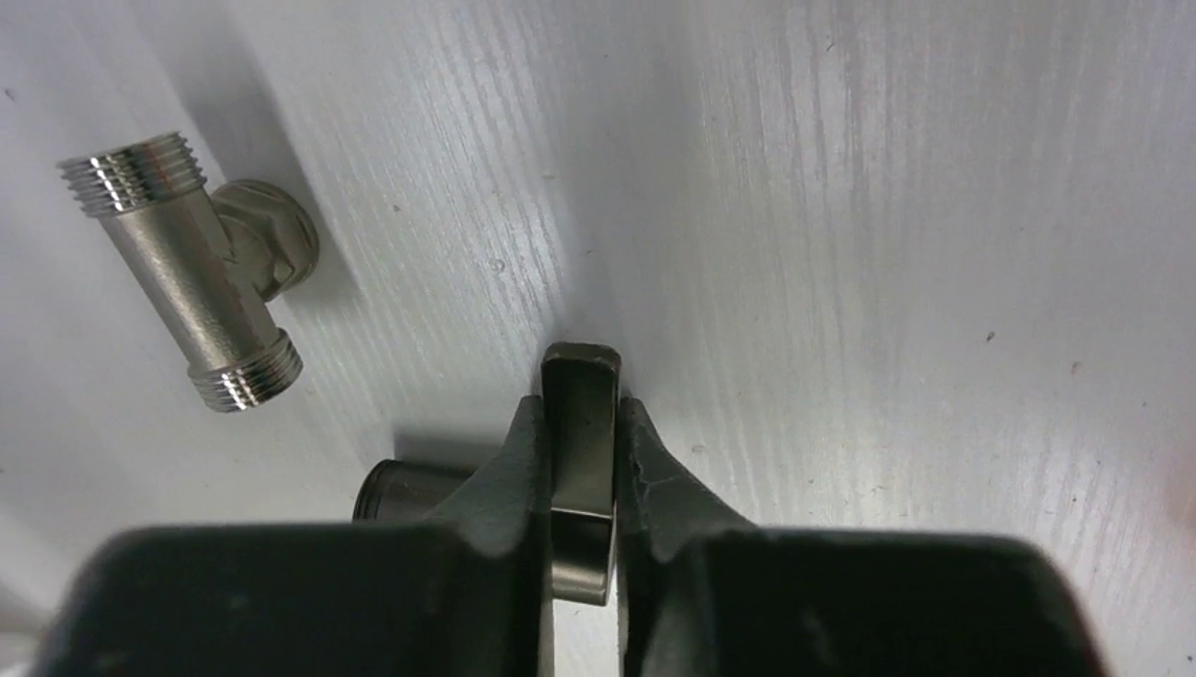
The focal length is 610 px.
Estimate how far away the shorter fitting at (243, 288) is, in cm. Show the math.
Physical span ≈ 5.0 cm
Edge pixels: (149, 140), (298, 375)
Span in the image = sqrt((298 - 149)^2 + (375 - 140)^2) = 278 px
Depth = focal length * physical span / span in the image = 610 * 5.0 / 278 = 11.0 cm
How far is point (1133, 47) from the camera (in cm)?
10.2
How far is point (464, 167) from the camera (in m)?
0.125
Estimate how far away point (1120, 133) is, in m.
0.109
